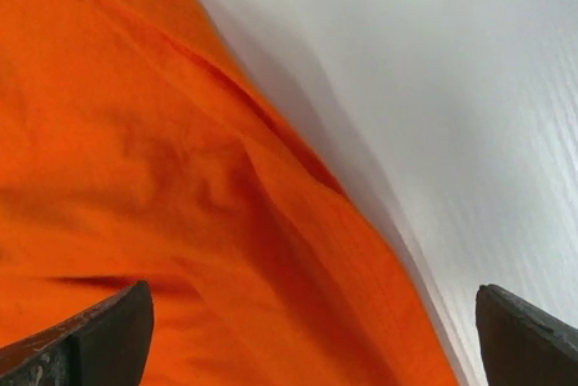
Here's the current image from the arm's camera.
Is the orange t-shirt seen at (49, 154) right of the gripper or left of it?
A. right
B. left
B. left
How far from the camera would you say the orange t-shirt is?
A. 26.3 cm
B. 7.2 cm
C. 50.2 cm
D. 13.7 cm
A. 26.3 cm
